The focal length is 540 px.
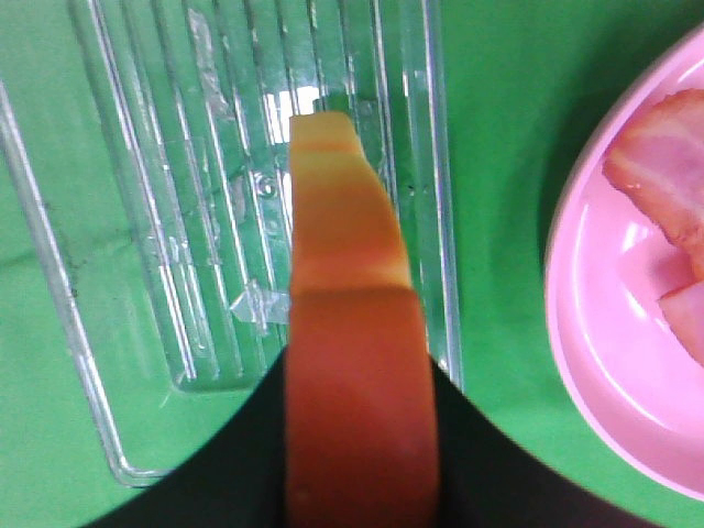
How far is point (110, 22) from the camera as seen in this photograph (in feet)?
0.649

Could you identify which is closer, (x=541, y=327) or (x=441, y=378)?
(x=441, y=378)

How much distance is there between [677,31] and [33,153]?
0.243 meters

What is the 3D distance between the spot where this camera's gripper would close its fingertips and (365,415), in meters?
0.055

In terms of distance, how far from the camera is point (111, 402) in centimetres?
25.6

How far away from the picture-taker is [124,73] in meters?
0.203

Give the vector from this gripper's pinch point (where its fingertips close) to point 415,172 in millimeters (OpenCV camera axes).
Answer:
(25, -58, 89)

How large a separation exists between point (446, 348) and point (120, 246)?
0.473 feet

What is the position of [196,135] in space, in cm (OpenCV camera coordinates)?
(-5.9, -4.0, 21.0)

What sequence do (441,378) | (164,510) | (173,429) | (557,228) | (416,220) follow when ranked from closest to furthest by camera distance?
(164,510), (441,378), (557,228), (416,220), (173,429)

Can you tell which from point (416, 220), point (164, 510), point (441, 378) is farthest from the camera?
point (416, 220)

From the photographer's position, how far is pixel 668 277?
21.2 centimetres

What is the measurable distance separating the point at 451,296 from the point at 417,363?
159 mm

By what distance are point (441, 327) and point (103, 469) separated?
181 millimetres

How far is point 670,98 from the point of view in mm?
183

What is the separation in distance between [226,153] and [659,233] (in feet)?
0.550

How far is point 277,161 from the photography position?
8.35 inches

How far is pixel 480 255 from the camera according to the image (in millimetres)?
221

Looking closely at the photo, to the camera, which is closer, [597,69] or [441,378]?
[441,378]

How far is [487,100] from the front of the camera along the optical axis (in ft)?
0.657

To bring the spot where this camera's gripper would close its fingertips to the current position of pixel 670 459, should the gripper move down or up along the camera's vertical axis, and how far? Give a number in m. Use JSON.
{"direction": "down", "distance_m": 0.058}

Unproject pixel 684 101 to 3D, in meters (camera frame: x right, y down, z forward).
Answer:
(0.110, -0.046, 0.181)

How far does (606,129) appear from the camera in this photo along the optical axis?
17.3 cm

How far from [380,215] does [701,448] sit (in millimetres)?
219

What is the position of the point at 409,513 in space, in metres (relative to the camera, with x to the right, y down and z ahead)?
(0.007, 0.033, 0.066)

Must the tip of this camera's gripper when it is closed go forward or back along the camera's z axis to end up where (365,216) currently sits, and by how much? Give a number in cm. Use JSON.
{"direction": "back", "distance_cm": 2.9}
